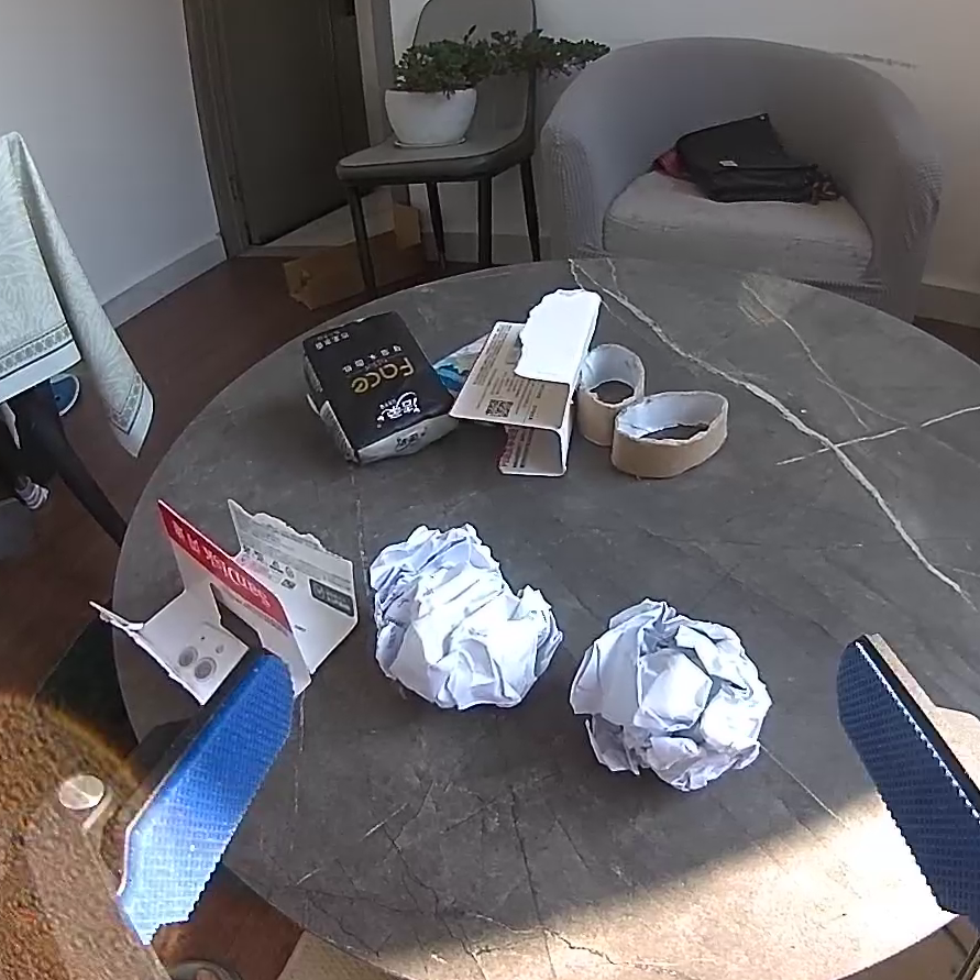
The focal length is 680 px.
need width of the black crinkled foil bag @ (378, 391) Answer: Best guess: 5.8 cm.
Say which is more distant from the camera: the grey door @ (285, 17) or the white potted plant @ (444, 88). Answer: I think the grey door.
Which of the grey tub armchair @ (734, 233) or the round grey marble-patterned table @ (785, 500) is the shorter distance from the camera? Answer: Going with the round grey marble-patterned table.
